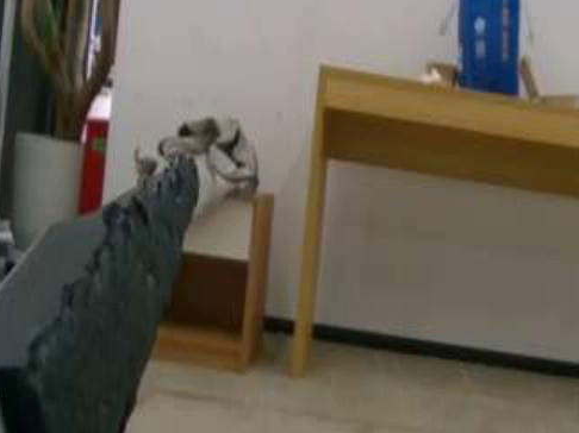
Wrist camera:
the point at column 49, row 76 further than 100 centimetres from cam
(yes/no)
yes
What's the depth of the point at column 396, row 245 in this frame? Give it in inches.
91 inches from the camera.
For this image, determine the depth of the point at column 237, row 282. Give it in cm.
The depth is 214 centimetres.
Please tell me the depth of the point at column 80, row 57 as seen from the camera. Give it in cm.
Depth: 311 centimetres.
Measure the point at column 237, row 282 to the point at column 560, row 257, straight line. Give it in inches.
Just about 50 inches.
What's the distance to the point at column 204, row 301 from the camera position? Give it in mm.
The depth is 2167 millimetres.
